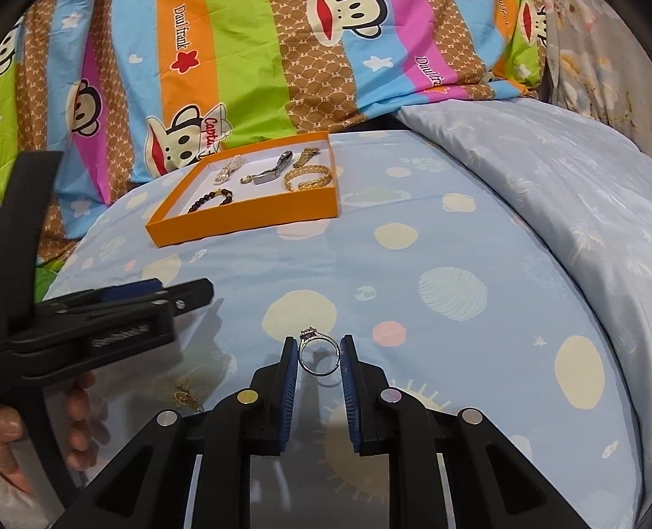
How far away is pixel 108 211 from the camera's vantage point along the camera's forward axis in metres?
0.419

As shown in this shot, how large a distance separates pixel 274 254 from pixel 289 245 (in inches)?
0.61

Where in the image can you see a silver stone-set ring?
[318, 355]

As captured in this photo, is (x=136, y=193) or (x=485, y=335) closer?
(x=485, y=335)

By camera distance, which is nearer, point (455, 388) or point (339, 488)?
point (339, 488)

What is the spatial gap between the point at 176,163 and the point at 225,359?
19.90 inches

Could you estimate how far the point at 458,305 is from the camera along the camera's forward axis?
6.19 inches

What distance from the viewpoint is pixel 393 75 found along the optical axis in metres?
0.455

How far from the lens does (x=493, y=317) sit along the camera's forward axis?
146mm

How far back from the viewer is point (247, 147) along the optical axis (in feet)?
1.267

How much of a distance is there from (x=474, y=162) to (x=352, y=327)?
0.254 m

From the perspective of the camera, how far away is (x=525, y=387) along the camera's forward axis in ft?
0.356

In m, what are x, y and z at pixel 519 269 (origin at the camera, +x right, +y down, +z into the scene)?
(0.151, 0.002, 0.169)

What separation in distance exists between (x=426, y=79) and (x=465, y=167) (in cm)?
32.4

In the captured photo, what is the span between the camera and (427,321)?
6.03 inches

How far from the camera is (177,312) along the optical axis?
14.2 cm

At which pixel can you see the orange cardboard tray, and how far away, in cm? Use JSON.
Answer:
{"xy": [249, 215], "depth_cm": 23.9}

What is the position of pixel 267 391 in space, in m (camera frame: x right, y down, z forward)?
(-0.018, 0.039, 0.075)

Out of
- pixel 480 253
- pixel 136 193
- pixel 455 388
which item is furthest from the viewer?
pixel 136 193
